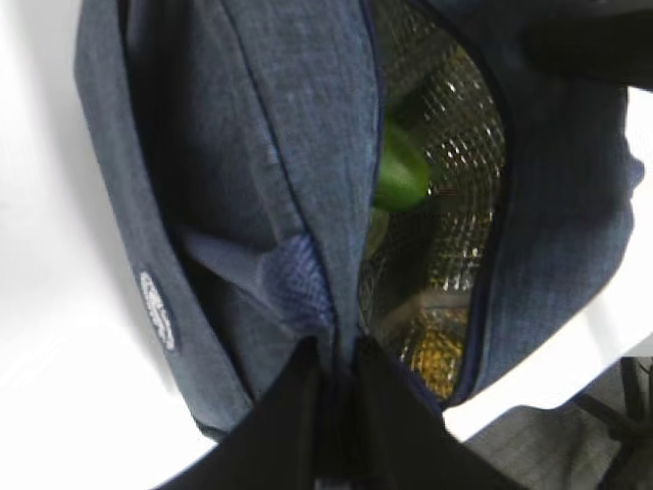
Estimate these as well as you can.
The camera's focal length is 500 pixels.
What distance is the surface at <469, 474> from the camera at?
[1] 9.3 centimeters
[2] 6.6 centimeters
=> 2
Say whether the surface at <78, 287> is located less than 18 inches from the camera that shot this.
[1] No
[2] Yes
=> 2
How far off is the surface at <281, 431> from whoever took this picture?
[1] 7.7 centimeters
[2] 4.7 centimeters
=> 1
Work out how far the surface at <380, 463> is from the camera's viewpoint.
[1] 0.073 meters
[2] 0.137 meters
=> 1
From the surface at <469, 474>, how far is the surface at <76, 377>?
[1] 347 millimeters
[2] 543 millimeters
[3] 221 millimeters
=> 3
